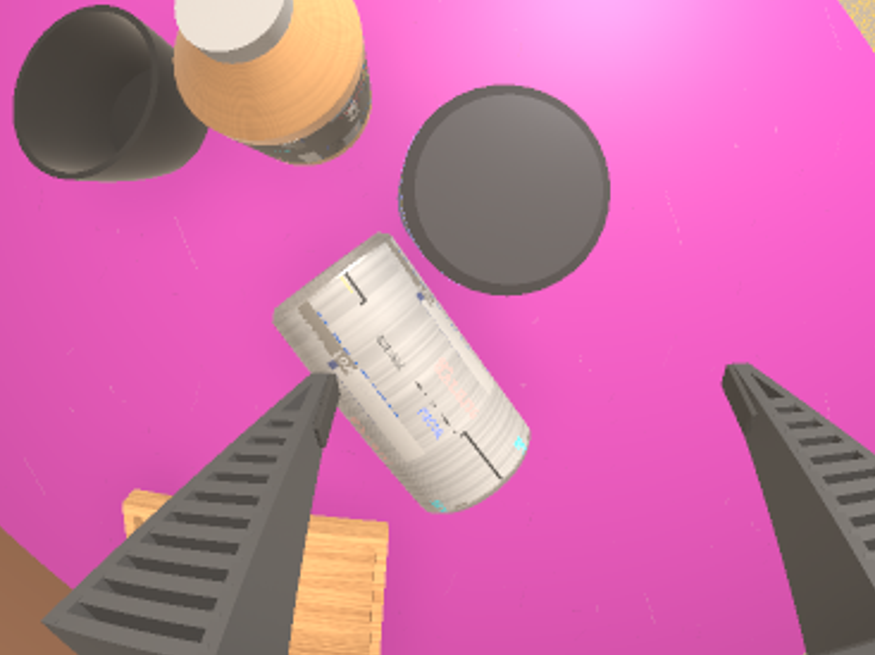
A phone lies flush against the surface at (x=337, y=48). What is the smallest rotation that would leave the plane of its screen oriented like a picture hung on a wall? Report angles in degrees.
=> 33
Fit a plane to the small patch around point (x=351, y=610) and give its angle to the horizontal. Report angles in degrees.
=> 0
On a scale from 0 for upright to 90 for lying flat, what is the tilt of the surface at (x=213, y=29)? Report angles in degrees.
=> 90
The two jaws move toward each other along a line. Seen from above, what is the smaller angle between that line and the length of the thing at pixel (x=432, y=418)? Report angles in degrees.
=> 57
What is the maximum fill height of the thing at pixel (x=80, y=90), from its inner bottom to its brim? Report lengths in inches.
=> 3.2
